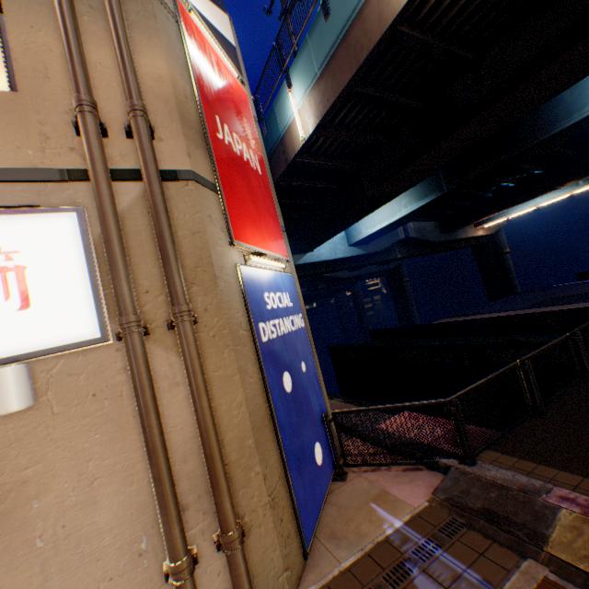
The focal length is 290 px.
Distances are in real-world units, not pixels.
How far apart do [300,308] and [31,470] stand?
506cm

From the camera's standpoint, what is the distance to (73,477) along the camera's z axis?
3.00 m

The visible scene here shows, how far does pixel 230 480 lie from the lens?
363cm

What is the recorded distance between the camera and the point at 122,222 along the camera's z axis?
3.62 meters

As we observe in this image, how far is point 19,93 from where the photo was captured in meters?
3.39

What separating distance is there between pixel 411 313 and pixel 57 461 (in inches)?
1889

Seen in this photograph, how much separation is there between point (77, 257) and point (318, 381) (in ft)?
17.2

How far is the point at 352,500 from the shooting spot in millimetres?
5367

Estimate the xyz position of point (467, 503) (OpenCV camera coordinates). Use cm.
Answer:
(263, 319, 449)

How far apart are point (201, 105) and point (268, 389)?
15.3ft

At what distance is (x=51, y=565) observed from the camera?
2.82 m

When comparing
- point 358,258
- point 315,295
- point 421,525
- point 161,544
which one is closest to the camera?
point 161,544

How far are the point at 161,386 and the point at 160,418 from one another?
0.43 metres

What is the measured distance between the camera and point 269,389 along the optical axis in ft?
14.6

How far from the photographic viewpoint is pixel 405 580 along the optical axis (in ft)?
12.0

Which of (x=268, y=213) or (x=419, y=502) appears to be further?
(x=268, y=213)

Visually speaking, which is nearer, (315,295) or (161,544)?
(161,544)

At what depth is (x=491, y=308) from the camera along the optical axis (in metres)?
24.3

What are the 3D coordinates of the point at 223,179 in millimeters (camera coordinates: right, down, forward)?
(-1167, -1875, 4820)

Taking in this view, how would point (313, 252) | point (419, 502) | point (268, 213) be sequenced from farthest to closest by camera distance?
point (313, 252) → point (268, 213) → point (419, 502)

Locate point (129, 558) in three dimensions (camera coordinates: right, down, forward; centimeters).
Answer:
(-173, 276, 308)

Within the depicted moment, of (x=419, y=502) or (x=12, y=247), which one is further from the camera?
(x=419, y=502)

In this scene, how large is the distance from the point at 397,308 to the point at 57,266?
4863 cm
